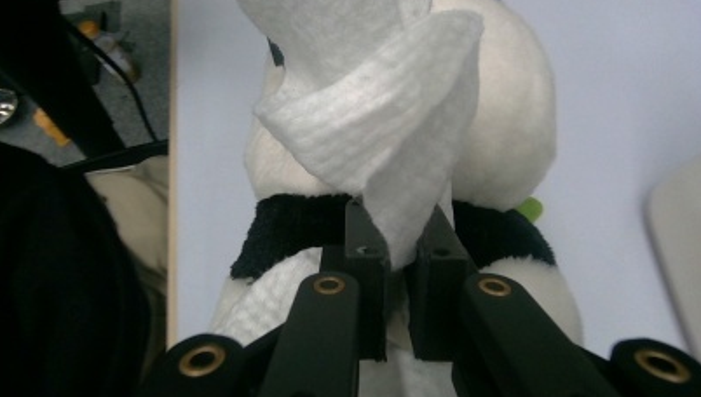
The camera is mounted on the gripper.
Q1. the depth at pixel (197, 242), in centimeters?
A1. 25.1 cm

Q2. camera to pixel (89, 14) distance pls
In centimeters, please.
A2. 121.6 cm

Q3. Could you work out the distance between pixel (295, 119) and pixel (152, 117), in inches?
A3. 46.8 in

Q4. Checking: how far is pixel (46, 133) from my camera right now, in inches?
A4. 42.3 in

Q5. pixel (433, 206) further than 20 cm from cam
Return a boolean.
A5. false

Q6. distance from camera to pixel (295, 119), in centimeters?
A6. 8.8 cm

